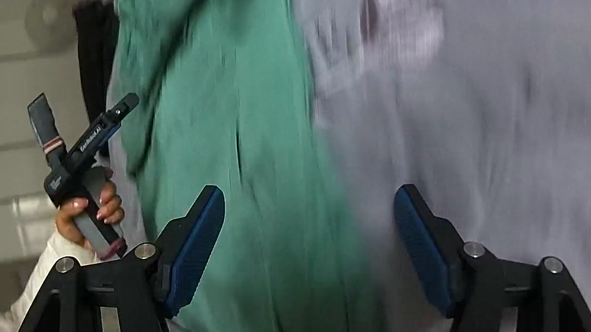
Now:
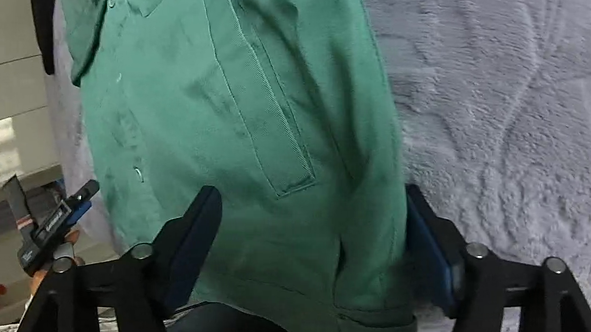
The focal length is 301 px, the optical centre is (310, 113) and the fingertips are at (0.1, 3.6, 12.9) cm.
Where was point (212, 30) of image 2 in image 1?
[239, 155]
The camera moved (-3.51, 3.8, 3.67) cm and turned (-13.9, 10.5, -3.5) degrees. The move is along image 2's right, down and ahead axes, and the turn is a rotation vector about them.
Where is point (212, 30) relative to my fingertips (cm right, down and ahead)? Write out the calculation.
Match in image 1: (239, 155)
Lens distortion: too large to triangulate
Depth ~ 16.6 cm
Right of the camera ~ -5.8 cm
Down from the camera ~ -4.9 cm
Offset = (right, down, depth) - fingertips = (-5.8, -4.9, 16.6) - (0.1, 3.6, 12.9) = (-5.9, -8.5, 3.7) cm
Would the fingertips close on that exact spot? no
